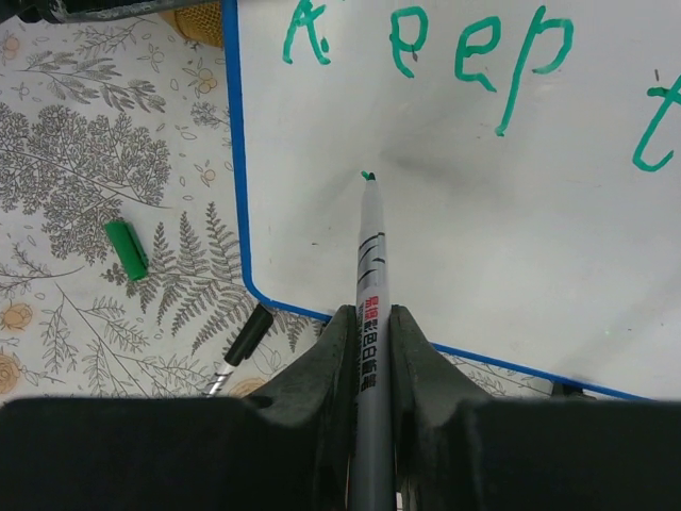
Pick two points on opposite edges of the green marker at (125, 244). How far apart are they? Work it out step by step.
Actual size ≈ 4.1 cm
Opposite edges: (115, 221), (142, 278)
Apparent size = √((142 - 115)² + (278 - 221)²) = 63 px
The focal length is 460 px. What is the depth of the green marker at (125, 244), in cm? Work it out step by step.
Distance = focal length × actual size / apparent size = 460 × 4.1 / 63 = 29.9 cm
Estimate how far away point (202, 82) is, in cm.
32.0
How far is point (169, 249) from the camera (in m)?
0.31
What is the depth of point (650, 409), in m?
0.03
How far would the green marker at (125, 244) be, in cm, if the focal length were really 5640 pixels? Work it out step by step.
Distance = focal length × actual size / apparent size = 5640 × 4.1 / 63 = 367.0 cm
